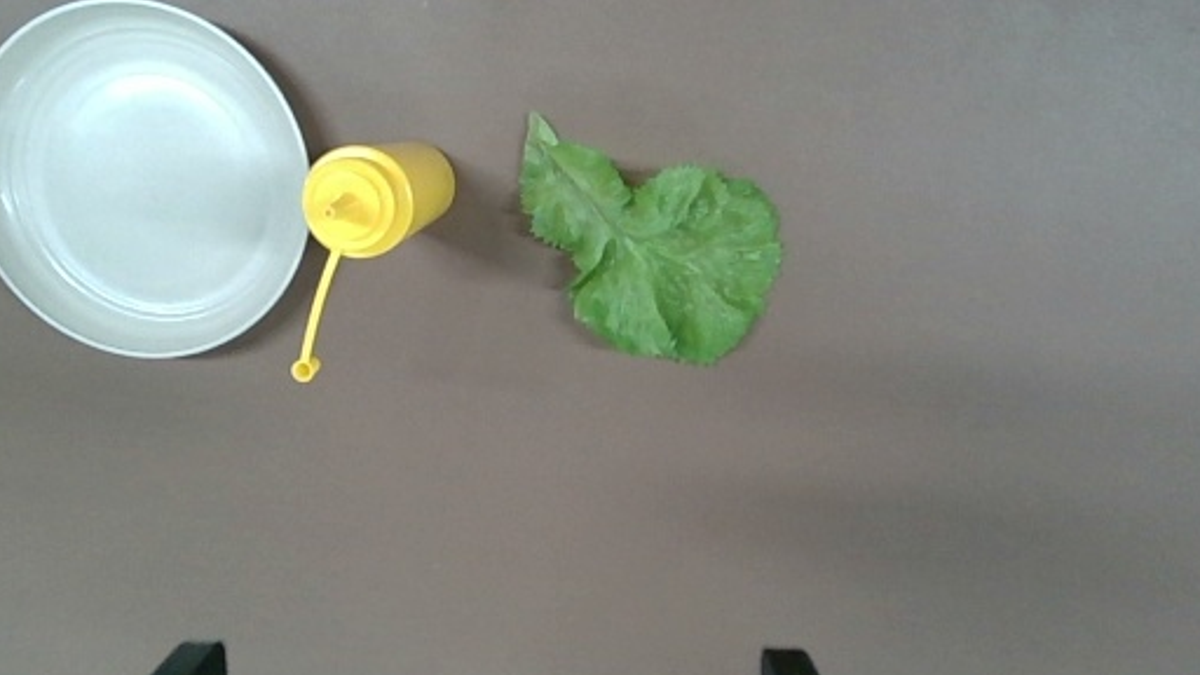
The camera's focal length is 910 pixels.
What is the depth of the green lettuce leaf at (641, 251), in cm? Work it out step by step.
Physical span ≈ 14.1 cm
Edges: (531, 217), (766, 290)
Apparent span = √((766 − 531)² + (290 − 217)²) = 246 px
Distance = focal length × physical span / apparent span = 910 × 14.1 / 246 = 52.2 cm
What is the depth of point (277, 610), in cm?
58.7
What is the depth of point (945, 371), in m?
0.530
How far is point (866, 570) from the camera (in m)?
0.562
